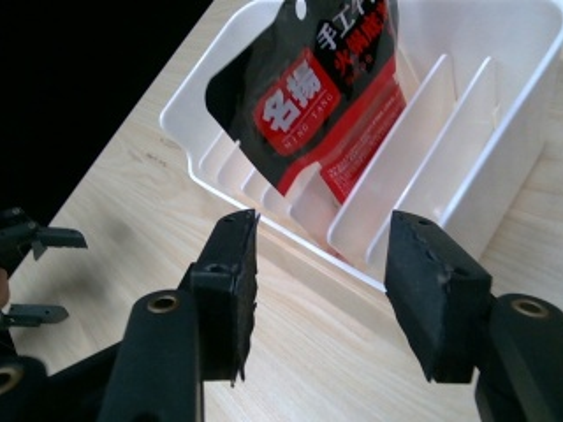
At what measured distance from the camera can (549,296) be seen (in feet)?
0.619

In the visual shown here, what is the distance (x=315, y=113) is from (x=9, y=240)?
32.2 cm

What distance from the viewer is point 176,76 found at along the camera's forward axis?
0.507 m

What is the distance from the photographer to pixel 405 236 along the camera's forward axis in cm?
9.0

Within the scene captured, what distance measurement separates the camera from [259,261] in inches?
11.67

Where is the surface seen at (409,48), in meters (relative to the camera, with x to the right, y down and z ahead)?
(0.078, -0.099, 0.231)

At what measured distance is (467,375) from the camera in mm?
74

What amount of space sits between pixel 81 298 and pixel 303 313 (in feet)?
0.885

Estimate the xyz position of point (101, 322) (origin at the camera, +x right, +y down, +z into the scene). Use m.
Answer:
(-0.173, 0.107, 0.367)

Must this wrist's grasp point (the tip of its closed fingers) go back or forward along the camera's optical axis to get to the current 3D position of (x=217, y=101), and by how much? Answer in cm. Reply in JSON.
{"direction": "forward", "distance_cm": 3.7}

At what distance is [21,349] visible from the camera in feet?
1.374

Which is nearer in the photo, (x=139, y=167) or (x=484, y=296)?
(x=484, y=296)

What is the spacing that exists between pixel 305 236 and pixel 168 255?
179 mm

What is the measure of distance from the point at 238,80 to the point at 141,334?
0.373 feet

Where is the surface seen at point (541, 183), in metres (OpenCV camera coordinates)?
(0.146, -0.015, 0.213)

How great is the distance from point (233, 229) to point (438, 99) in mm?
182

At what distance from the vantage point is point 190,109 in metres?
0.296

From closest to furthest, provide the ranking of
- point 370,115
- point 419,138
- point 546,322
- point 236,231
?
point 546,322 < point 236,231 < point 370,115 < point 419,138

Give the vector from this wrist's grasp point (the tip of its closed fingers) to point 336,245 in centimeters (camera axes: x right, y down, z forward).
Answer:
(1.9, 1.2, 8.9)

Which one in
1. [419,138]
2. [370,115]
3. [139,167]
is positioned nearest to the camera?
[370,115]

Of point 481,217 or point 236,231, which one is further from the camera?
point 481,217

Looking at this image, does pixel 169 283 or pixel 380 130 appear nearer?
pixel 380 130

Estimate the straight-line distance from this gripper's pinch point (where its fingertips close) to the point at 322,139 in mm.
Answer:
80

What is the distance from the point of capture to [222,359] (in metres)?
0.075

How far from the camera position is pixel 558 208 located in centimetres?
20.3

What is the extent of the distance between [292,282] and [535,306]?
211 mm

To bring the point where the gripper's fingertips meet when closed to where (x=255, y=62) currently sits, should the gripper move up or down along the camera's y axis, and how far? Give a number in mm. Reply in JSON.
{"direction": "up", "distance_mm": 65}
